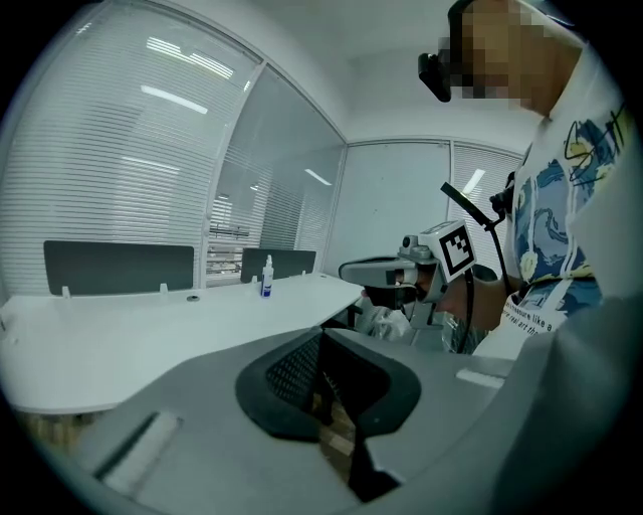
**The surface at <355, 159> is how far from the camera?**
157.0 cm

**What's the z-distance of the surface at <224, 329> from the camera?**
51.4 cm

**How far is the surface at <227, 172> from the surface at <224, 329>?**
83.2 cm

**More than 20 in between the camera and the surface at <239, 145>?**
Yes

